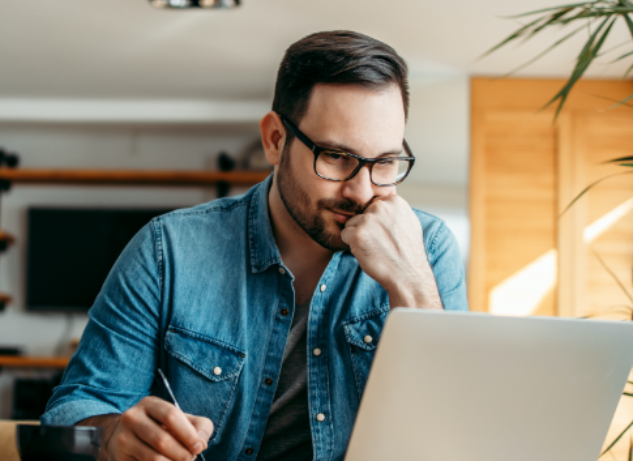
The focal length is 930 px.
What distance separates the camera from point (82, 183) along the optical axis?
624 centimetres

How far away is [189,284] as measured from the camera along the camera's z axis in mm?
1486

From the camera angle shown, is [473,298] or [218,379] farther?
[473,298]

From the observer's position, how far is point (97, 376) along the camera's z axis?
137 centimetres

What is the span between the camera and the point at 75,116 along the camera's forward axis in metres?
5.81

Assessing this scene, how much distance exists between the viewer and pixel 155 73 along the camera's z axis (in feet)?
17.3

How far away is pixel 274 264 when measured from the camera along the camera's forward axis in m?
1.53

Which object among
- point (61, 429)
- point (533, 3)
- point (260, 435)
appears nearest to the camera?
point (61, 429)

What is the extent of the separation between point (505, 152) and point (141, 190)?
2.44 metres

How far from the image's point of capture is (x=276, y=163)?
5.69 feet

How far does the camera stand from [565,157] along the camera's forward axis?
17.4 ft

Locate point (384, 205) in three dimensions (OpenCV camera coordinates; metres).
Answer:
(0.11, -0.04, 1.49)

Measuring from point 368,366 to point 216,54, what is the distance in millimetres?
3665

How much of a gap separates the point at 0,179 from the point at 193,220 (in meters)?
4.91

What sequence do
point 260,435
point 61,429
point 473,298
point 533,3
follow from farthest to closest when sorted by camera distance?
point 473,298
point 533,3
point 260,435
point 61,429

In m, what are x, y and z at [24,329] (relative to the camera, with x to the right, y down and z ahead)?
(-1.96, 0.66, 6.10)

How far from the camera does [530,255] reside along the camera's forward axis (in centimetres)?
523

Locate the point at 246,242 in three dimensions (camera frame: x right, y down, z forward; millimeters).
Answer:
(-119, 20, 1563)

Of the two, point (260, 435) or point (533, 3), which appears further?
point (533, 3)

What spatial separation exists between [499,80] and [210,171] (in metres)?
1.93

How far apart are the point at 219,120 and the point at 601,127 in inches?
87.7

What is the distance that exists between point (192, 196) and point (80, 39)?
1.71 meters

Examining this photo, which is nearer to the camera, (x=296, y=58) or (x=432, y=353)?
(x=432, y=353)
